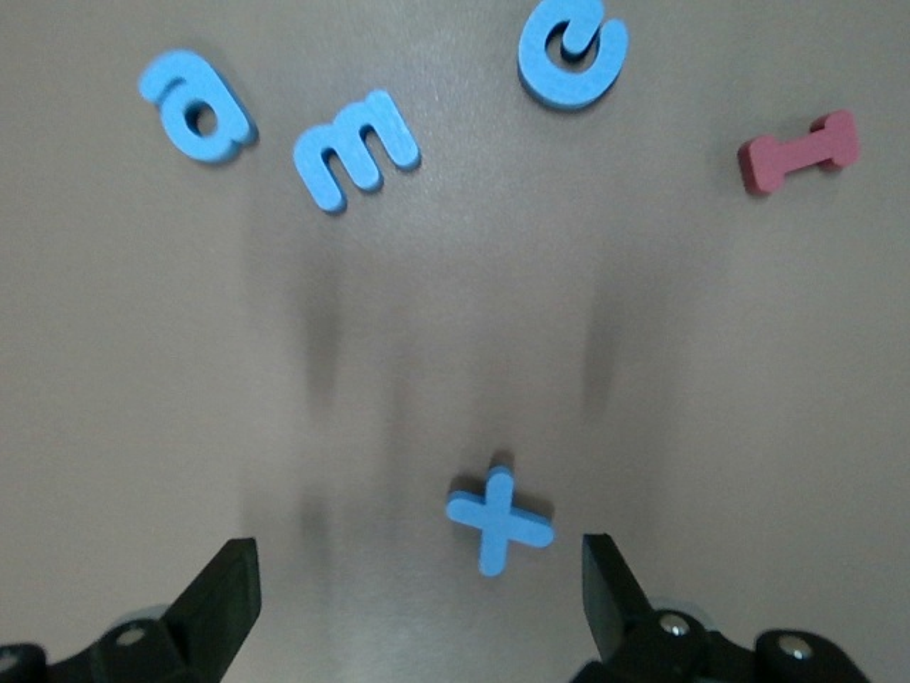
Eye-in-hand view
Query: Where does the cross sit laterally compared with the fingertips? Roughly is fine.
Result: 2 centimeters right to line up with the cross.
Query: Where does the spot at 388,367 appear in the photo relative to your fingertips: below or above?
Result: In the photo, the spot at 388,367 is above the fingertips.
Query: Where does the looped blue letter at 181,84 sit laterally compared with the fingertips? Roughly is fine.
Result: 7 centimeters left to line up with the looped blue letter at 181,84.
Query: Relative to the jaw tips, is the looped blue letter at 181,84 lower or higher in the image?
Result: The looped blue letter at 181,84 is higher in the image.
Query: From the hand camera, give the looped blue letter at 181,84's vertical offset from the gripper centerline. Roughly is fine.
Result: Should be 14 centimeters up.
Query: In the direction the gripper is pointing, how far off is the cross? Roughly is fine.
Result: 2 centimeters along the approach axis.
